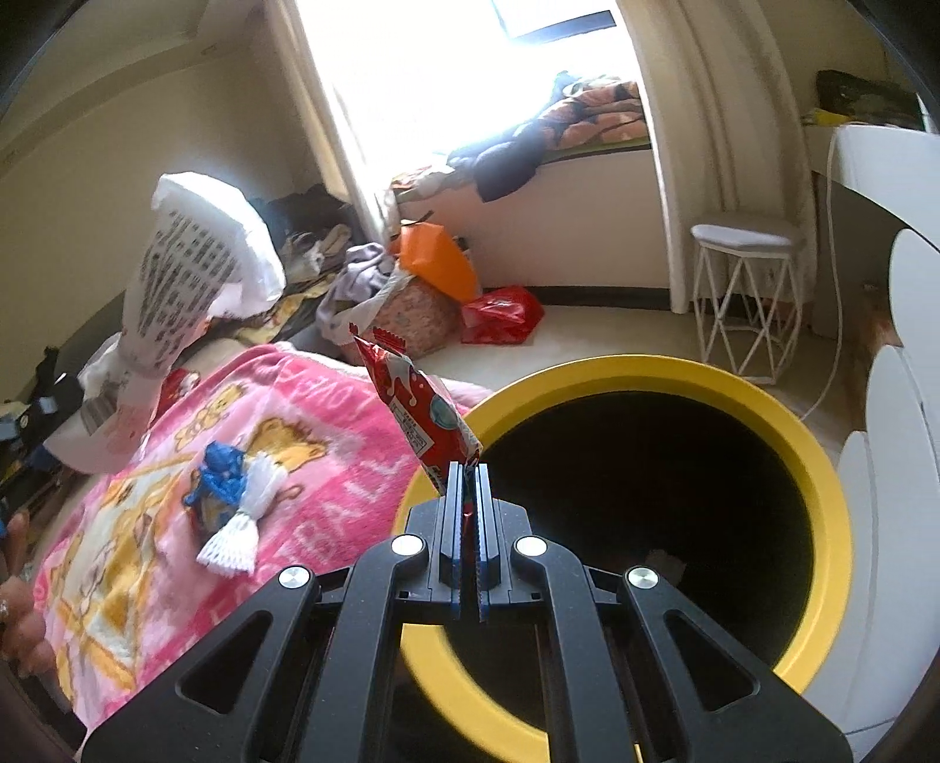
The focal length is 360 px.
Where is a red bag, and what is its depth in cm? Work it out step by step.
Pixel: (500, 314)
Opposite edges: (462, 315), (543, 315)
Span in pixels = 543 − 462 = 81 px
Real span ≈ 34.8 cm
Distance from the camera = focal length × real span ÷ span in pixels = 360 × 34.8 ÷ 81 = 154.7 cm
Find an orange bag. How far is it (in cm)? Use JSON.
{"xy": [438, 259], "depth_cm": 145.7}
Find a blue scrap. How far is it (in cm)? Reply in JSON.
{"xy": [221, 470], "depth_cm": 28.7}
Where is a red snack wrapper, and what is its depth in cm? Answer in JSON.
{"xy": [423, 405], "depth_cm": 13.6}
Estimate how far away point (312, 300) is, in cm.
164.4
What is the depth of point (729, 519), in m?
0.208
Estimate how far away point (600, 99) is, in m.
0.890
